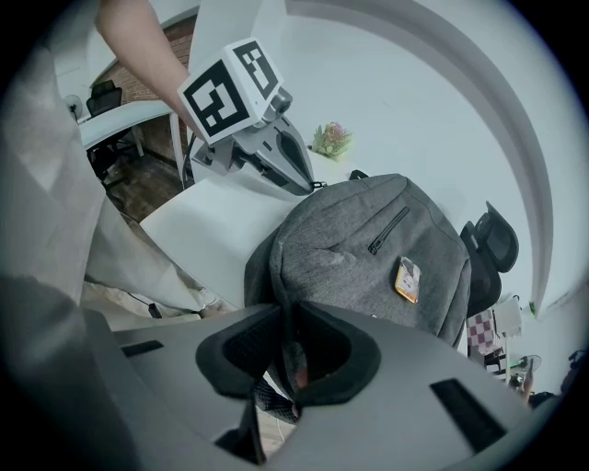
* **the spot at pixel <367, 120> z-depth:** 19 in
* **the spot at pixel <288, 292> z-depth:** 4 in
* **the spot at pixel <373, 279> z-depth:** 6 in
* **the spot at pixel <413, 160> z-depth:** 20 in
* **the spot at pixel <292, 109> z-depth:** 22 in
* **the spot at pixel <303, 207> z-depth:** 6 in
